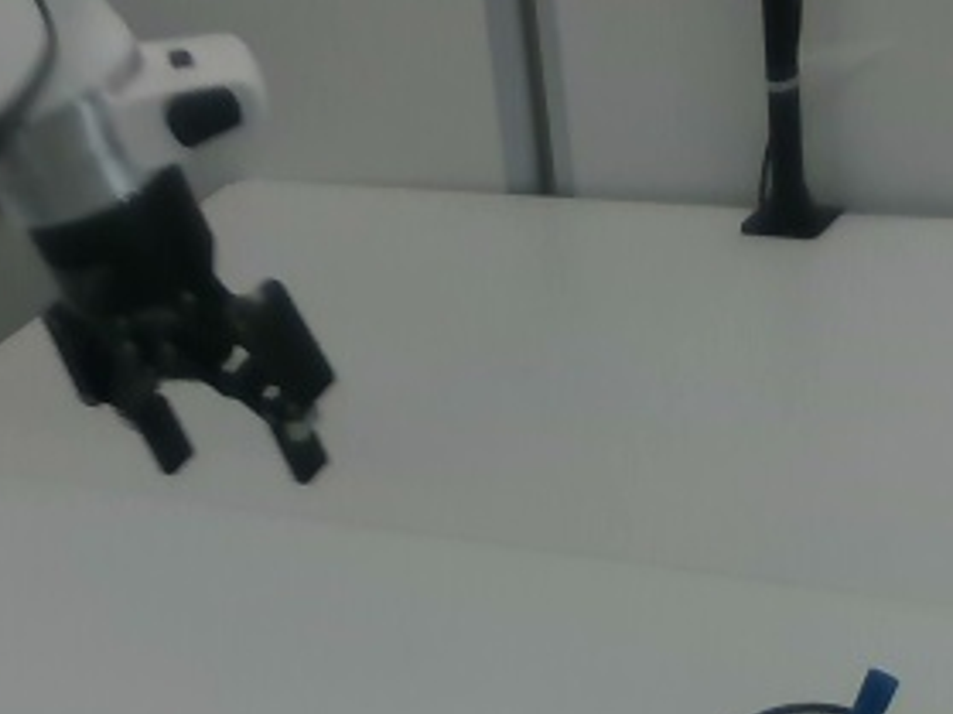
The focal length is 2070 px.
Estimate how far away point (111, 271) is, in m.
0.918
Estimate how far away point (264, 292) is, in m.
0.934
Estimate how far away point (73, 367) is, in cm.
102.0
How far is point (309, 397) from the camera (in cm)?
95.2
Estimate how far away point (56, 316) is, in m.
0.998
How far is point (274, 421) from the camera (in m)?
0.967
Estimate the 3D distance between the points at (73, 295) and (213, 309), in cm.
6.3
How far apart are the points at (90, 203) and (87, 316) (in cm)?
6.4
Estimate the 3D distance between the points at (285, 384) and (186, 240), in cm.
7.7
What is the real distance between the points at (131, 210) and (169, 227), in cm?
2.0
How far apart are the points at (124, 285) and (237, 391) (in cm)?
7.3
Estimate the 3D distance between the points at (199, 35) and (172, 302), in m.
0.118
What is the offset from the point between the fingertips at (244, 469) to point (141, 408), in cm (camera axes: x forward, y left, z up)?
0.1, 5.1, 3.1
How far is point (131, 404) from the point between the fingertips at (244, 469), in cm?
6.3
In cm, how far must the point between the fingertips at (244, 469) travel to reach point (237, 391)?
7.5
